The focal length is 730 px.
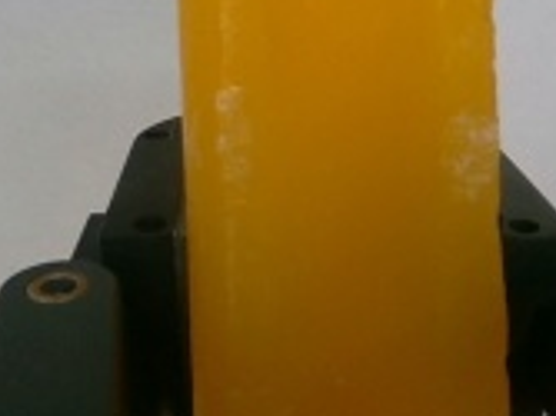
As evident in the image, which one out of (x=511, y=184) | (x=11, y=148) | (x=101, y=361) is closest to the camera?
(x=101, y=361)

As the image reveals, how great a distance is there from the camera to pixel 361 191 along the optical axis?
77mm

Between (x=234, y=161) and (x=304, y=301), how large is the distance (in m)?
0.016

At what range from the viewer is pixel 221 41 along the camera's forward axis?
0.076 meters

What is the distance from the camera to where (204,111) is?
0.077 m

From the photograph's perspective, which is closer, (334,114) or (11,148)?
(334,114)

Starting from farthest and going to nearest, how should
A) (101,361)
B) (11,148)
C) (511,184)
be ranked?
(11,148) → (511,184) → (101,361)

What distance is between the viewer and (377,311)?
77 mm

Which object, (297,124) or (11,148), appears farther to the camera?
(11,148)

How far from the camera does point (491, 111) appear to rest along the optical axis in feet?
0.263

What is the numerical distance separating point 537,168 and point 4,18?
0.135 metres

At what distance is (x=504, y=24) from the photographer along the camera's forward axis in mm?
182

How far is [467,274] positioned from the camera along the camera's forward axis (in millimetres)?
78

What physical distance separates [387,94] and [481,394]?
3.4 centimetres

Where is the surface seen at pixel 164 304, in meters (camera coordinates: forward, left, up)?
(0.084, 0.013, -0.011)

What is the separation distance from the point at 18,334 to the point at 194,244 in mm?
20

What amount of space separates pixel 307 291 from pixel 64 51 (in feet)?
0.393

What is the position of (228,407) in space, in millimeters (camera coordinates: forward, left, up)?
(77, 5, -21)

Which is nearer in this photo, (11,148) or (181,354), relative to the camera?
(181,354)

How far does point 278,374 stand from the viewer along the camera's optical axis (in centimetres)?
7.7

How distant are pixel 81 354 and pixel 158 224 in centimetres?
2.3

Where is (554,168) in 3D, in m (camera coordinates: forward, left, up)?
(0.179, -0.068, 0.010)

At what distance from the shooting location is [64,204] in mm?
169
